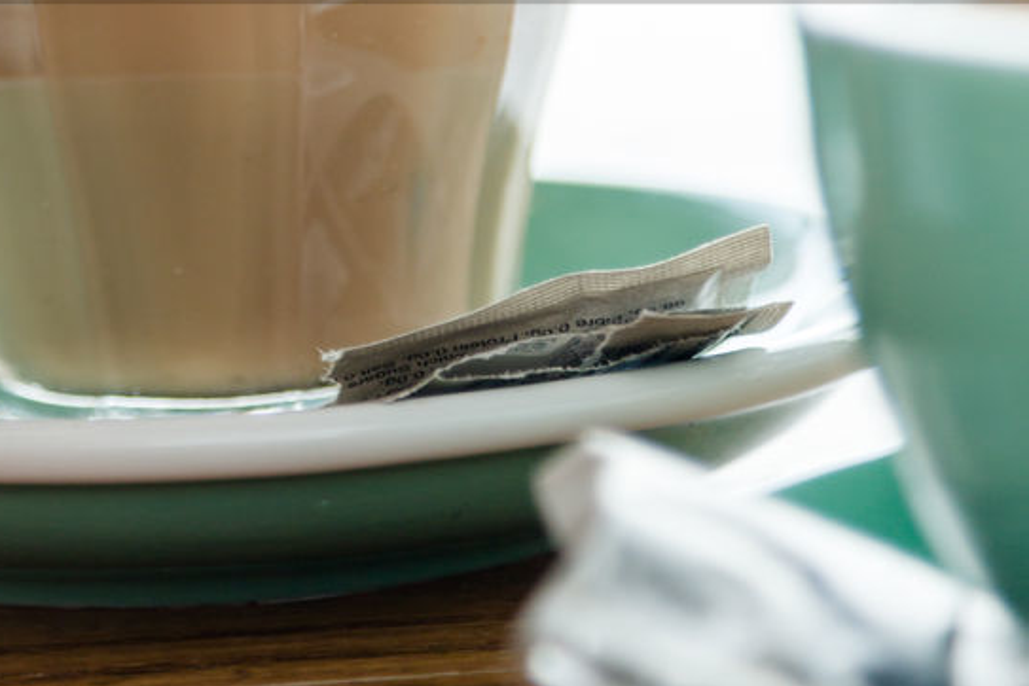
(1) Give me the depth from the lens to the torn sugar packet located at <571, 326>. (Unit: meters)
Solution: 0.399
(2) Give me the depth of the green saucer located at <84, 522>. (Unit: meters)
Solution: 0.385
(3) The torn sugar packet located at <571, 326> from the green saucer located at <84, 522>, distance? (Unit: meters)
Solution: 0.056
